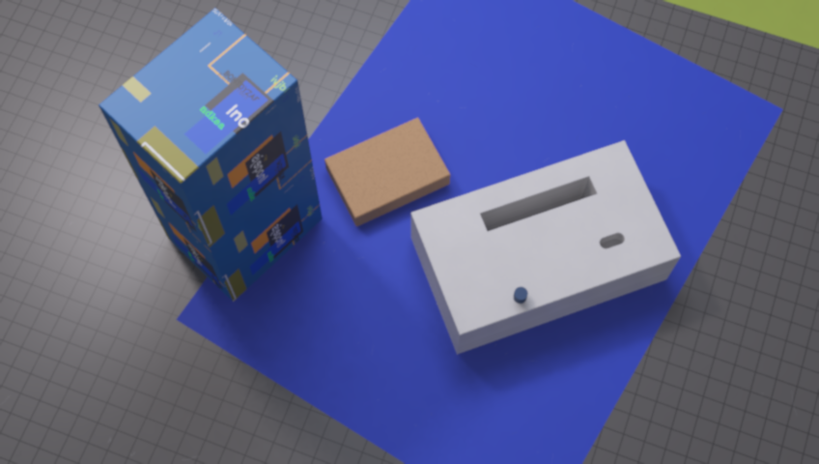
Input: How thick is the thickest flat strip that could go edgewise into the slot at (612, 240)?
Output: 1.1 cm
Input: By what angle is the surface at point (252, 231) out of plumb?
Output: 0 deg
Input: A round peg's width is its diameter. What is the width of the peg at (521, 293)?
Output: 1.1 cm
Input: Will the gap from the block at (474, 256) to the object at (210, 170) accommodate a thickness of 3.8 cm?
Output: yes
